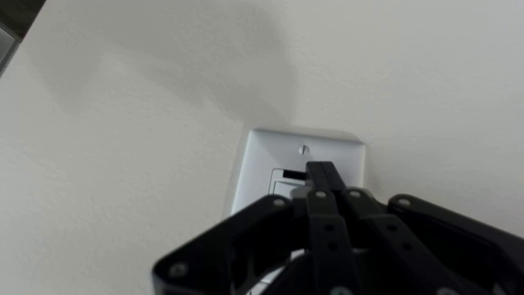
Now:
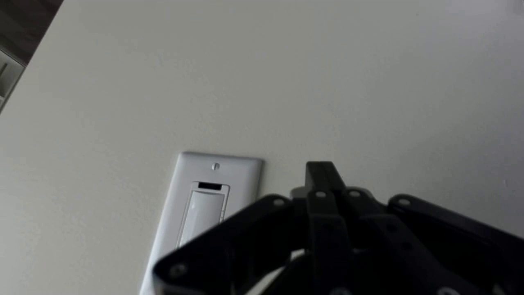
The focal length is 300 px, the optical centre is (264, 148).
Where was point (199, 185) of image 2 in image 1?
[284, 174]
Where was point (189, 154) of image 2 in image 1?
[264, 132]
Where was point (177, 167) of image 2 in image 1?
[248, 148]
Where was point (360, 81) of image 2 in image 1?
[489, 47]
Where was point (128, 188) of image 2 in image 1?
[181, 173]
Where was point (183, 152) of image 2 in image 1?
[255, 129]
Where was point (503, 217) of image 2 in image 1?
out of view
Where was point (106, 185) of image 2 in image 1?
[151, 169]
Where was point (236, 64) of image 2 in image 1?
[318, 20]
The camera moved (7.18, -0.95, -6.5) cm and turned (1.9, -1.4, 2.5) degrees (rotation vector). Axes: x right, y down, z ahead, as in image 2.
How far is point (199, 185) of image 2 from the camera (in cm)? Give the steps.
Same point in image 1: (284, 174)
Lens distortion: small
With the camera's turn undone = (284, 174) rotated by (-1.9, 1.4, -2.5) degrees = (293, 183)
Shift in x = 293 - 199 = 94 px
Pixels from centre = 293 - 264 = 29 px
Depth = (focal length × move right - pixels from centre × move ahead) / shift = (300 × 7.18 - 29 × (-6.5)) / 94 = (2154 - (-188.5)) / 94 = 2342.5 / 94 = 24.9 cm
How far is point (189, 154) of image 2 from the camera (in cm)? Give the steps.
Same point in image 1: (264, 132)
Lens distortion: small
With the camera's turn undone = (264, 132) rotated by (-1.9, 1.4, -2.5) degrees = (271, 142)
Shift in x = 271 - 189 = 82 px
Pixels from centre = 271 - 264 = 7 px
Depth = (focal length × move right - pixels from centre × move ahead) / shift = (300 × 7.18 - 7 × (-6.5)) / 82 = (2154 - (-45.5)) / 82 = 2199.5 / 82 = 26.8 cm
